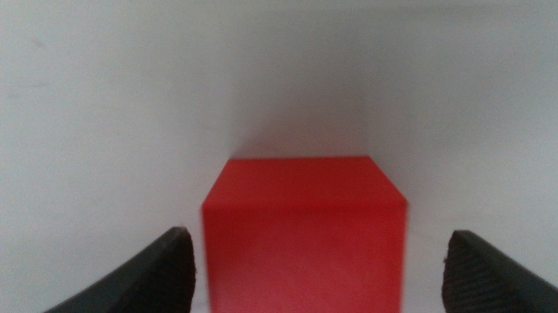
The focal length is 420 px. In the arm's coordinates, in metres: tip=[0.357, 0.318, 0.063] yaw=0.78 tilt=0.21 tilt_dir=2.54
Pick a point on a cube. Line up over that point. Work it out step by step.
Cube: at (318, 244)
Going straight down, the gripper lands at: (319, 259)
Error right in the picture ≈ 0.000 m
Error up in the picture ≈ 0.007 m
Picture right, in the arm's axes = (cos(yaw), sin(yaw)) = (cos(0.78), sin(0.78)) = (0.711, 0.703)
Picture up, in the arm's axes = (-sin(yaw), cos(yaw)) = (-0.703, 0.711)
Move = error right × picture right + error up × picture up = 0.000 × (0.711, 0.703) + 0.007 × (-0.703, 0.711) = (-0.005, 0.005) m
Target = tip + move = (0.357, 0.318) + (-0.005, 0.005) = (0.352, 0.323) m
Distance to move = √((-0.005)² + 0.005²) = 0.007 m
Lined up already (within 0.02 m)? 0.007 < 0.02, so yes
